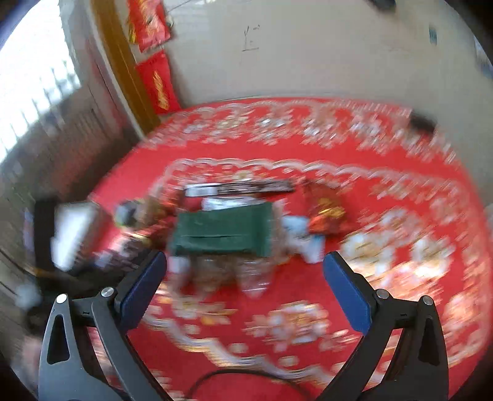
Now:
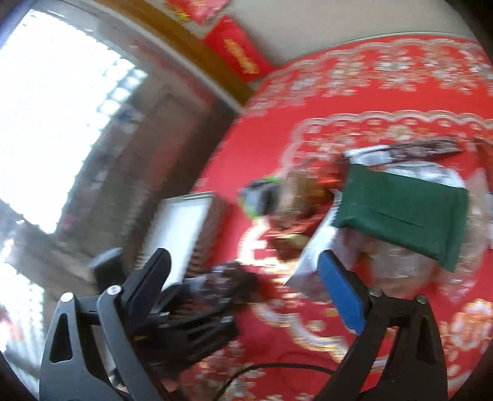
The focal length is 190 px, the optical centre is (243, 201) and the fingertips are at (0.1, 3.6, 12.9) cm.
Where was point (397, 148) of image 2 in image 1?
[226, 185]
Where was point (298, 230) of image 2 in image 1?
[144, 234]
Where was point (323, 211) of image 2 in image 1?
[162, 224]
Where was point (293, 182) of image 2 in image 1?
[146, 203]
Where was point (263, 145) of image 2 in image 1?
[144, 174]
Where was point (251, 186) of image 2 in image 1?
[124, 203]
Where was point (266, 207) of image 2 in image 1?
[129, 220]
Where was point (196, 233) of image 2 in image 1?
[81, 233]
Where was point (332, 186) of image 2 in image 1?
[170, 207]
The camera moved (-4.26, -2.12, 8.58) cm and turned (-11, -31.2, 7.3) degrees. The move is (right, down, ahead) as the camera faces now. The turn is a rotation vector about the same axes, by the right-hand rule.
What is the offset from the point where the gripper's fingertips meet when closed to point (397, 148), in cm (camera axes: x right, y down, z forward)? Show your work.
Same point in image 1: (226, 185)
Lens distortion: too large to triangulate
Depth ~ 12.7 cm
Right of the camera ~ 14.1 cm
Down from the camera ~ -4.9 cm
From the fingertips = (right, down, depth) - fingertips = (14.1, -4.9, 12.7) - (0.1, 3.6, 12.9) = (14.0, -8.5, -0.2) cm
Between the fingers? no
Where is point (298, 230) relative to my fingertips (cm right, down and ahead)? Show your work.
Same point in image 1: (144, 234)
Lens distortion: too large to triangulate
Depth ~ 17.2 cm
Right of the camera = (x - centre x) * depth / focal length = (298 - 243) * 17.2 / 190 = 5.0 cm
Down from the camera = (y - centre y) * depth / focal length = (230 - 201) * 17.2 / 190 = 2.6 cm
From the fingertips = (right, down, depth) - fingertips = (5.0, 2.6, 17.2) - (0.1, 3.6, 12.9) = (4.9, -1.0, 4.3) cm
Between the fingers? no
